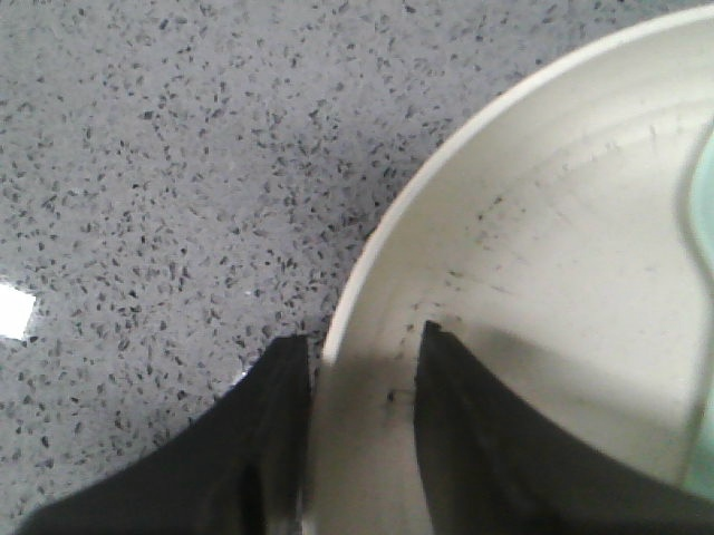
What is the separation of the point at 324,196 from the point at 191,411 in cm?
6.5

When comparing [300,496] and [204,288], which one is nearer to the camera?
[300,496]

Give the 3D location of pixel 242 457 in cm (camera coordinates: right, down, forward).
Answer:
(-1.5, 2.8, 7.1)

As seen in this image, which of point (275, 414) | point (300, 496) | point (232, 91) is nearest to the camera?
point (275, 414)

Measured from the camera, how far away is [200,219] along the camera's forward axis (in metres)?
0.149

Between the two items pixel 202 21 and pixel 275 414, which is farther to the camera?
pixel 202 21

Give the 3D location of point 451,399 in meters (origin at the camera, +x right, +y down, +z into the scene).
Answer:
(0.016, 0.027, 0.094)

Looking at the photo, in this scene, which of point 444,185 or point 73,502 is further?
point 444,185

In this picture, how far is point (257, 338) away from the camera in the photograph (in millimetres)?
141

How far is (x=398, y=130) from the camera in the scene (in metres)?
0.146

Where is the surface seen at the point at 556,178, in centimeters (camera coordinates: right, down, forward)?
(4.8, -1.5, 13.2)

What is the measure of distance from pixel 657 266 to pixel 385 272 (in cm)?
6.6

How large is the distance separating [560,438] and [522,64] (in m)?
0.101

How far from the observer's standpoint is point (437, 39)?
5.86 inches

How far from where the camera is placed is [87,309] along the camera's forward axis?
5.85 inches

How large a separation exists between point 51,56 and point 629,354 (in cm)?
17.8

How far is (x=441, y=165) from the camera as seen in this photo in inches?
4.44

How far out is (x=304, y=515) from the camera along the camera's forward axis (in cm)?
10.7

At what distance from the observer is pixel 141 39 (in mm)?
161

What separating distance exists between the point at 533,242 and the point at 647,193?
0.029m

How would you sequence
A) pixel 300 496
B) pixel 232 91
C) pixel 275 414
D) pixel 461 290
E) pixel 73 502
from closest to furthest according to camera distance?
pixel 73 502
pixel 275 414
pixel 300 496
pixel 461 290
pixel 232 91

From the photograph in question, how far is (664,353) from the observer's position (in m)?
0.127
